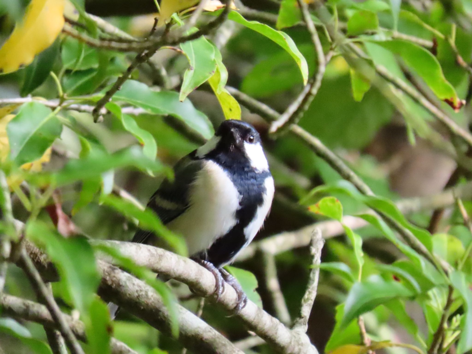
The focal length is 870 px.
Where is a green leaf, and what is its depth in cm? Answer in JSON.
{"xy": [377, 206], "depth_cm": 32.5}
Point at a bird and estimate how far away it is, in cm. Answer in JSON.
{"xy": [216, 200], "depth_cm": 38.0}
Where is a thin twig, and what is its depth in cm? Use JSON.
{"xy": [338, 168], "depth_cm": 42.4}
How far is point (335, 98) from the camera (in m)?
0.54
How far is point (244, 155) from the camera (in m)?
0.41
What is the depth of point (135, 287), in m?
0.29
